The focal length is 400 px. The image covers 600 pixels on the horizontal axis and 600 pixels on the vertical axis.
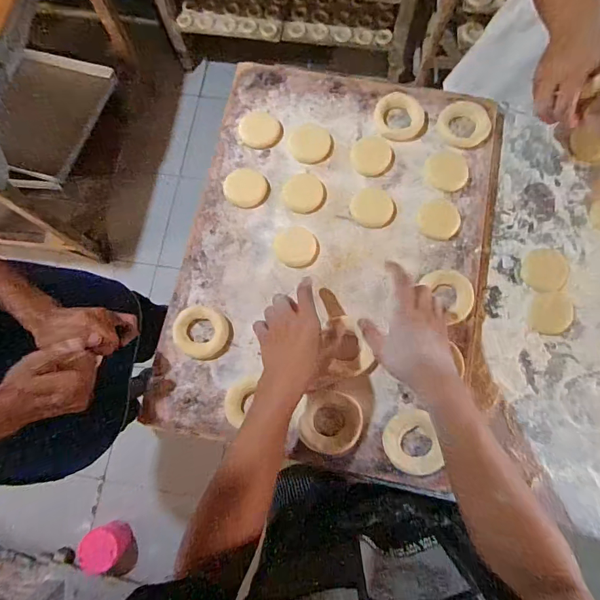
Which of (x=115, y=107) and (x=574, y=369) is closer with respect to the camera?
(x=574, y=369)

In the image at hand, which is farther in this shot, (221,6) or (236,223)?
(221,6)

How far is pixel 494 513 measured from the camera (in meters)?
0.399

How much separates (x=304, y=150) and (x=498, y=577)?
0.589 meters

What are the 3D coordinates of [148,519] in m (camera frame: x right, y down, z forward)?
(-0.540, 0.780, 1.416)

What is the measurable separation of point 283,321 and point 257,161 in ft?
0.927

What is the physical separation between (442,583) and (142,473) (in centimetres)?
138.6

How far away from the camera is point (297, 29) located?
1561 mm

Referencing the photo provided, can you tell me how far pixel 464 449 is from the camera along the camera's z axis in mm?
421

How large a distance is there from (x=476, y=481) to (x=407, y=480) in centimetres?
12.0

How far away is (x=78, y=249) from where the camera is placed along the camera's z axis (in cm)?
152.4

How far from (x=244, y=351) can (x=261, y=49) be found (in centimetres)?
165.2

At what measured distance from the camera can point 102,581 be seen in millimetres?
1254

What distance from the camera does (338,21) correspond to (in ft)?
5.006

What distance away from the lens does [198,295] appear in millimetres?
581

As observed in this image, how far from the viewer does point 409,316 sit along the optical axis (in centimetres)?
45.6

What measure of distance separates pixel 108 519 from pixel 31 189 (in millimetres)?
1185

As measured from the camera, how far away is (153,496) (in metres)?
1.433

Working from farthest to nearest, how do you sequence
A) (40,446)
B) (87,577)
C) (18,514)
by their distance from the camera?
(18,514) > (87,577) > (40,446)

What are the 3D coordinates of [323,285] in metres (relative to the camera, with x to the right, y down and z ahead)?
(0.034, -0.021, 0.585)

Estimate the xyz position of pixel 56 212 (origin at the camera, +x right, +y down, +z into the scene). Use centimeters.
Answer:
(-88.9, -31.9, 145.3)

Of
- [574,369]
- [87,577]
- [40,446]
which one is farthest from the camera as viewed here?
[87,577]

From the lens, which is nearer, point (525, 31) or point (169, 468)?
point (525, 31)
